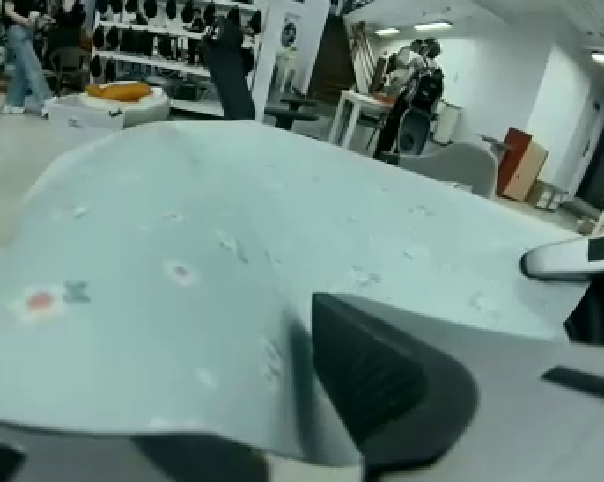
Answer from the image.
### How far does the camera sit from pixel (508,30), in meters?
around 2.78 meters

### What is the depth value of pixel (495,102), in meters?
around 3.38 meters

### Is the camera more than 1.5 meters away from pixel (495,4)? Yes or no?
yes

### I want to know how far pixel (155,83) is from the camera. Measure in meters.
around 2.57 meters

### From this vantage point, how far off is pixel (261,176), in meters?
around 0.37 meters

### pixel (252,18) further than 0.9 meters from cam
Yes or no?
yes

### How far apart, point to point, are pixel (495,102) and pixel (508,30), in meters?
around 1.26 meters

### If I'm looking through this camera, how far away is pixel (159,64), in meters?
around 2.27 meters

